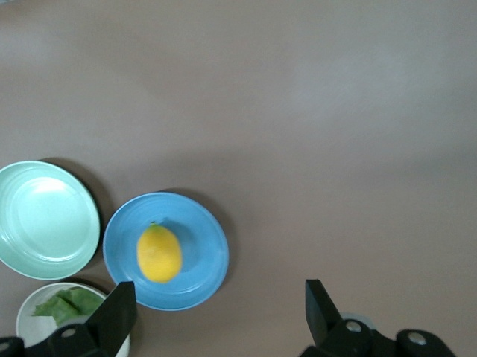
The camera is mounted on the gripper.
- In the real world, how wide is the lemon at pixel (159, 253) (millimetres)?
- ~63 mm
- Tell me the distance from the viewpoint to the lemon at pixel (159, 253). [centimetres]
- ~41.2 cm
